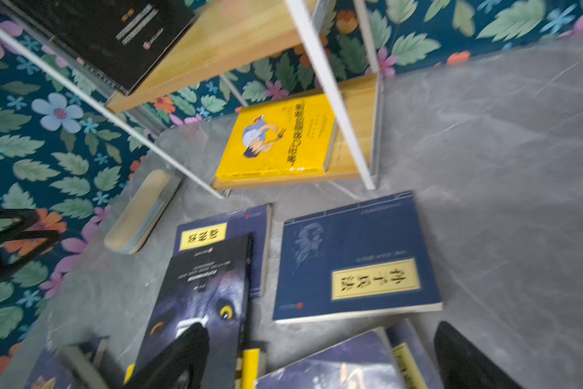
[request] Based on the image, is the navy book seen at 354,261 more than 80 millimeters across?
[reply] Yes.
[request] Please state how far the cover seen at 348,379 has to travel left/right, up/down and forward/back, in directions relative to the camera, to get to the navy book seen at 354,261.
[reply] 17 millimeters to the right / 79 millimeters up / 69 millimeters forward.
